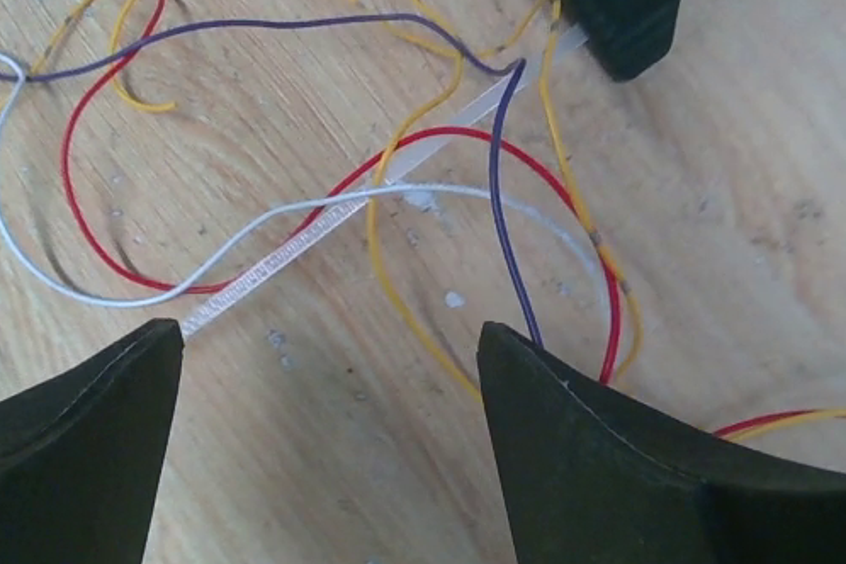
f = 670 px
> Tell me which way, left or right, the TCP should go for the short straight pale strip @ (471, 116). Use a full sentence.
Aligning the TCP with the short straight pale strip @ (471, 116) requires a shift to the right.
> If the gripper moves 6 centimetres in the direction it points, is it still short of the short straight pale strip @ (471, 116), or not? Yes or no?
Yes
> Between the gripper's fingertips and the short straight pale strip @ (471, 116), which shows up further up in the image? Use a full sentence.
In the image, the short straight pale strip @ (471, 116) appears further up.
